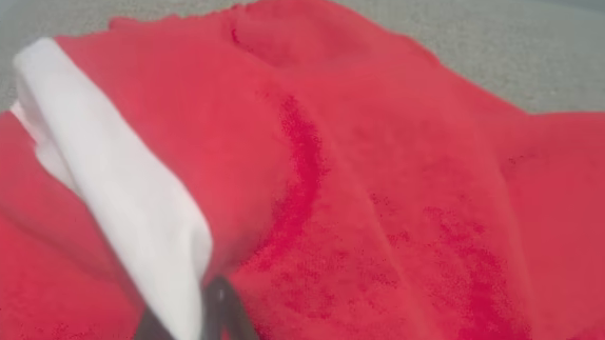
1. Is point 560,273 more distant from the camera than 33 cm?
No.
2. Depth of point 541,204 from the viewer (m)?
0.160 m.
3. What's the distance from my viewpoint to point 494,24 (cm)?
31.2 cm.
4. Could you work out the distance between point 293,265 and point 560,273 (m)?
0.085 m.
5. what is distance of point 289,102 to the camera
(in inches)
4.5 in.
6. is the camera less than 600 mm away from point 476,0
Yes.
